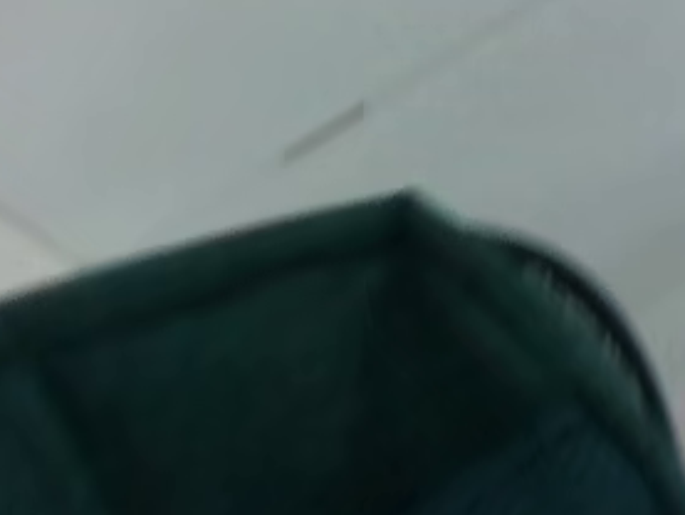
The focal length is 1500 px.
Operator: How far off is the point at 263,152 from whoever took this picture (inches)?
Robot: 25.4in
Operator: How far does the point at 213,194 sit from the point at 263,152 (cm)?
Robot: 3.1cm
